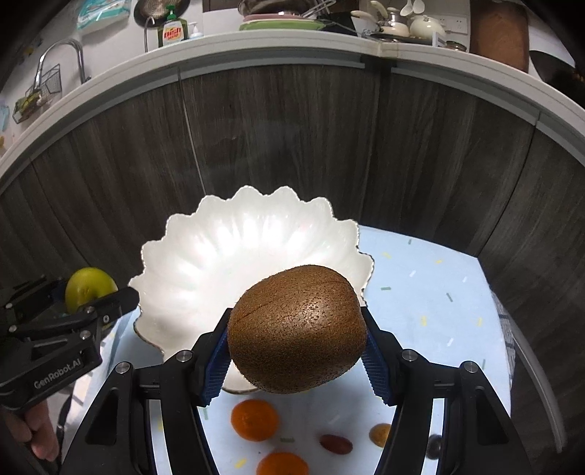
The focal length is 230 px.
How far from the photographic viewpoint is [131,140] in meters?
0.311

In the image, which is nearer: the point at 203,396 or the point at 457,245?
the point at 203,396

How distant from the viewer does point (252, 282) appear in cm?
29.5

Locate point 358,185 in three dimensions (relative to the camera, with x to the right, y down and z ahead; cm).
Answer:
(18.7, -19.7, 62.7)

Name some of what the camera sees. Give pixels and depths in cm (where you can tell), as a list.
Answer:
- red grape-like fruit [335,444]: 15.2 cm
- brown kiwi [298,329]: 7.3 cm
- apple [90,287]
- light blue cloth [431,300]: 26.8 cm
- small yellowish fruit [380,433]: 15.0 cm

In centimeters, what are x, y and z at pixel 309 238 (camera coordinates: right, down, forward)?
(2.0, -1.9, 32.1)

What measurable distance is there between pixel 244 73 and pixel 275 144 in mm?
176

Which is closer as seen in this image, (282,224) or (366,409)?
(366,409)

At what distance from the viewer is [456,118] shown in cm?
27.6

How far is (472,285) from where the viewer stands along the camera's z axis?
27.3 cm

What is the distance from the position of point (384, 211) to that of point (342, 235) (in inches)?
14.67

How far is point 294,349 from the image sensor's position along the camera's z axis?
0.072 metres

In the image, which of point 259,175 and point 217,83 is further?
point 259,175

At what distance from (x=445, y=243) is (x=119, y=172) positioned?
70.7 centimetres

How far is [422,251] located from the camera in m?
0.330

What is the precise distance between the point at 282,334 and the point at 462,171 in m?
0.436

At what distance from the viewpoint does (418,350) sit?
22.2 centimetres

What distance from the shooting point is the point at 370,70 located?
0.381 meters
